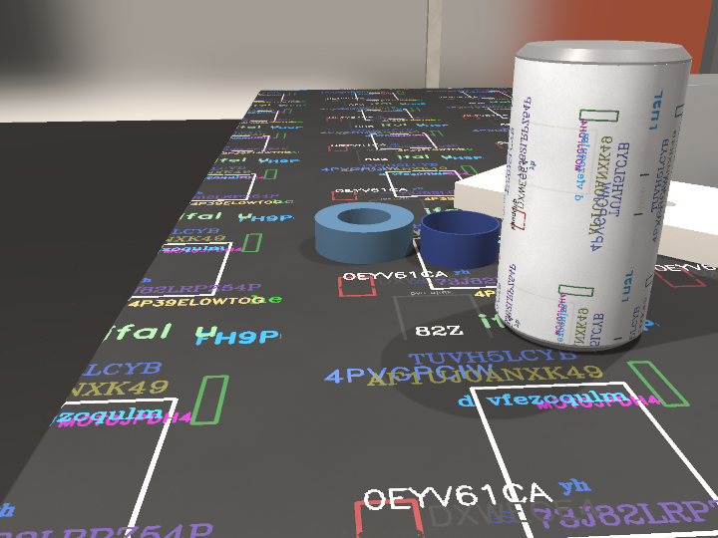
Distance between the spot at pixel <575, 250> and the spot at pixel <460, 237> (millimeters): 104 millimetres
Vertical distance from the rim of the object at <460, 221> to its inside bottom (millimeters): 15 millimetres
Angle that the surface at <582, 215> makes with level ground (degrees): 90 degrees
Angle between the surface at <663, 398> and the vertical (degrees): 90 degrees
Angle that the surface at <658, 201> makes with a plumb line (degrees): 0 degrees
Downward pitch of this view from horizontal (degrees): 22 degrees
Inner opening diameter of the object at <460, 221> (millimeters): 43 millimetres
